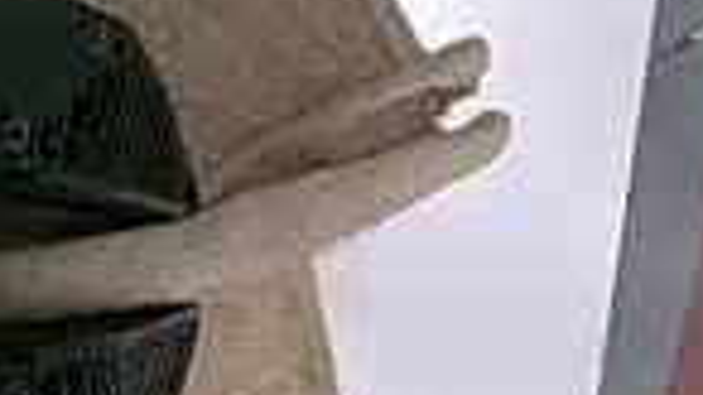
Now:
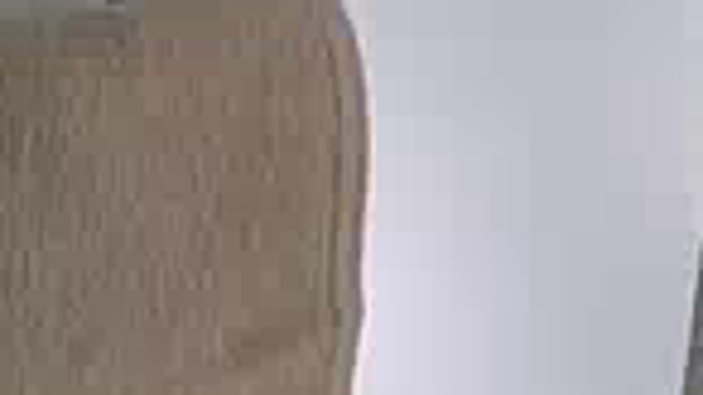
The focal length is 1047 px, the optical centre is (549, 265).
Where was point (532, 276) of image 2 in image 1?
out of view
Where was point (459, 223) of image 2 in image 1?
out of view
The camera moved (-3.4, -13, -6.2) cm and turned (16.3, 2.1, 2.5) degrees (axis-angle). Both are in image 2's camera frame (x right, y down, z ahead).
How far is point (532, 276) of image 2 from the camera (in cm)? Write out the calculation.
Same point in image 1: out of view, so can't triangulate
Estimated depth ~ 41.0 cm
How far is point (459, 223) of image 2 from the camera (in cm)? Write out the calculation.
Same point in image 1: out of view, so can't triangulate
Estimated depth ~ 36.6 cm
